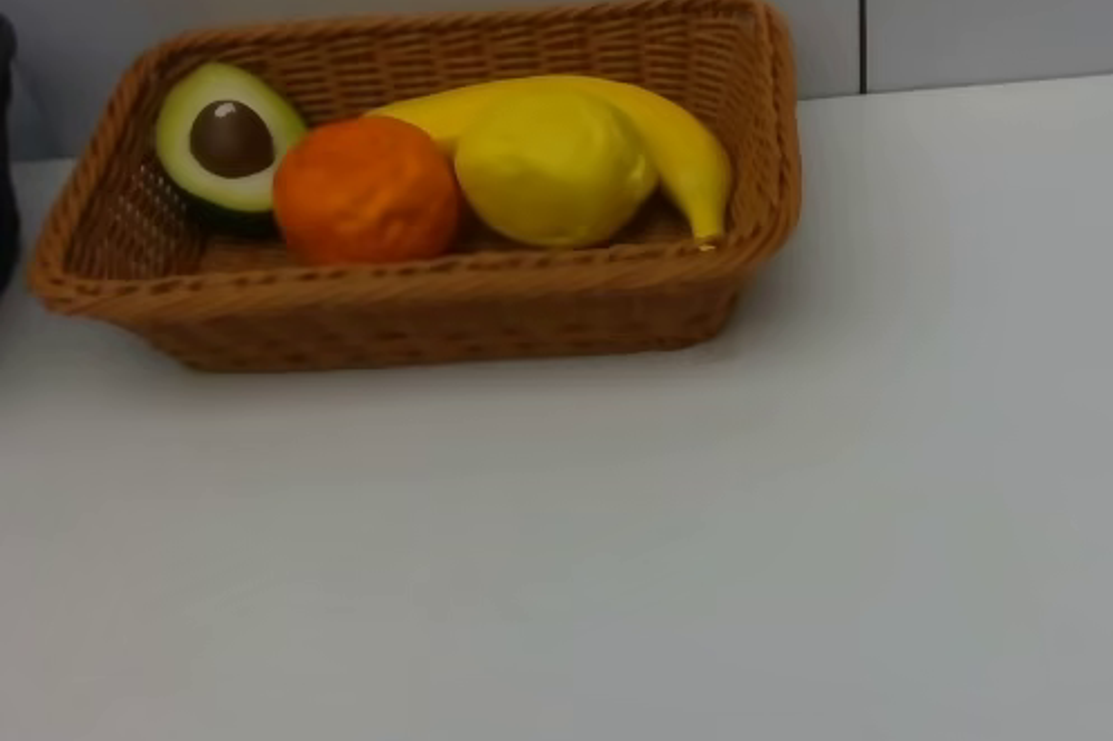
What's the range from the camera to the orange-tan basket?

51.4 centimetres

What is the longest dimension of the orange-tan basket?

29.7 centimetres

